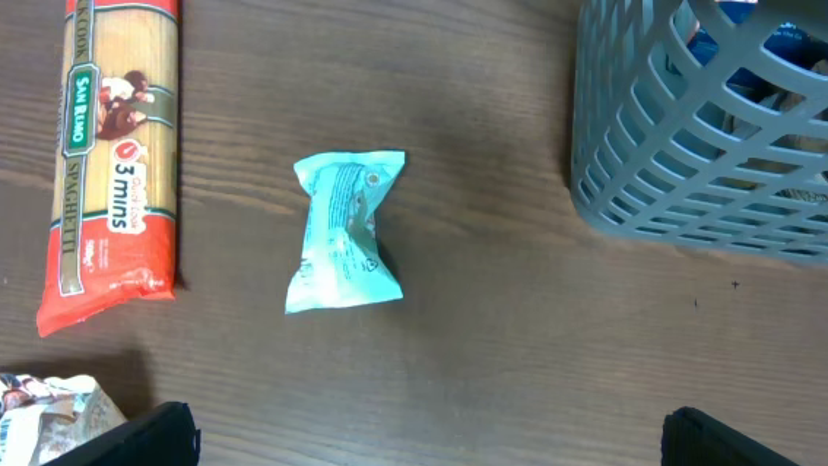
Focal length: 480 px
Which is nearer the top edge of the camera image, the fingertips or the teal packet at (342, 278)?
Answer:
the teal packet at (342, 278)
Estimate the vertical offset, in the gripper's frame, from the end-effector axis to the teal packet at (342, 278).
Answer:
down: 0.077 m
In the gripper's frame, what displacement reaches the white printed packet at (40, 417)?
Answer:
left: 0.241 m / down: 0.140 m / forward: 0.147 m
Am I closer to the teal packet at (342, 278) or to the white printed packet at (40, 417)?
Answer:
the teal packet
